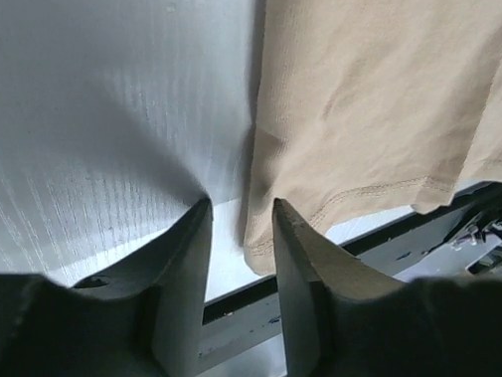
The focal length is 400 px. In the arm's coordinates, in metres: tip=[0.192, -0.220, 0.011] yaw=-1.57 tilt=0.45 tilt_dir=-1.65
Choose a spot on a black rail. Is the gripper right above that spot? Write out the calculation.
Black rail: pixel (420, 240)
Where the gripper would land: (228, 196)
Offset right in the picture ≈ 0.196 m
Offset up in the picture ≈ -0.212 m
Picture right, in the arm's axes = (cos(yaw), sin(yaw)) = (cos(-1.57), sin(-1.57)) = (0.001, -1.000)
Picture up, in the arm's axes = (-sin(yaw), cos(yaw)) = (1.000, 0.001)
Move = offset right × picture right + offset up × picture up = 0.196 × (0.001, -1.000) + (-0.212) × (1.000, 0.001) = (-0.212, -0.196) m
Goal = tip + move = (0.192, -0.220) + (-0.212, -0.196) = (-0.020, -0.416) m
Distance to move = √((-0.212)² + (-0.196)²) = 0.289 m
Lined up (within 0.02 m)? 0.289 ≥ 0.02, so no
